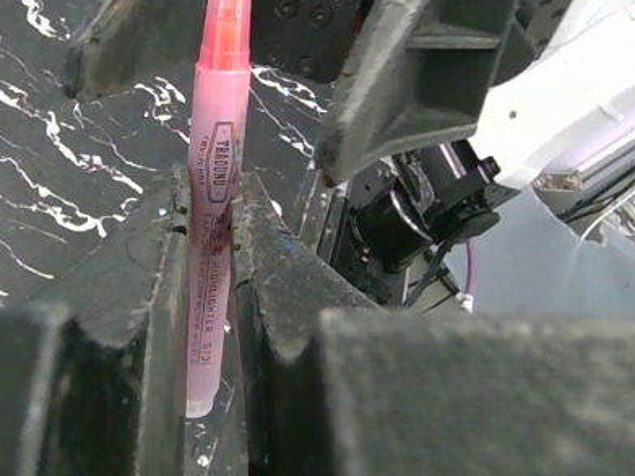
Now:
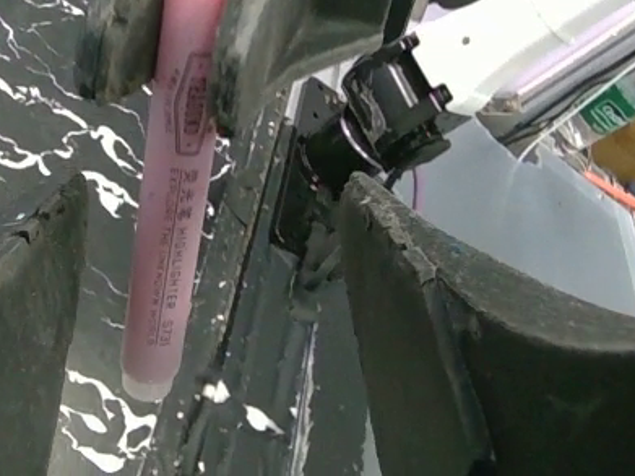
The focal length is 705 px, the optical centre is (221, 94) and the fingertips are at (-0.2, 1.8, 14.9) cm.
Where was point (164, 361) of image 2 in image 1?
[205, 379]
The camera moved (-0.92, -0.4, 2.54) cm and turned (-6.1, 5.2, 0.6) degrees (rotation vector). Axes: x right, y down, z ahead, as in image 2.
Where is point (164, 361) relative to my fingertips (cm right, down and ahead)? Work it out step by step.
Same point in image 1: (205, 379)
Lens distortion: small
With the camera's turn undone = (205, 379) rotated by (6.1, -5.2, -0.6) degrees = (145, 297)
Shift in y = 297 − 361 = -64 px
Pixels from centre = 297 − 94 = 203 px
Depth = (focal length × move down − pixels from centre × move ahead) / shift = (705 × (-0.4) − 203 × 2.54) / (-64) = (-282 − 515.62) / (-64) = -797.62 / (-64) = 12.5 cm
Right of the camera = (x − centre x) × depth / focal length = (164 − 221) × 12.5 / 705 = -1.0 cm
Down from the camera = (y − centre y) × depth / focal length = (361 − 94) × 12.5 / 705 = 4.7 cm
From the fingertips = (right, down, depth) − fingertips = (-1.0, 4.7, 12.5) − (-0.2, 1.8, 14.9) = (-0.8, 2.9, -2.4) cm
Between the fingers? maybe
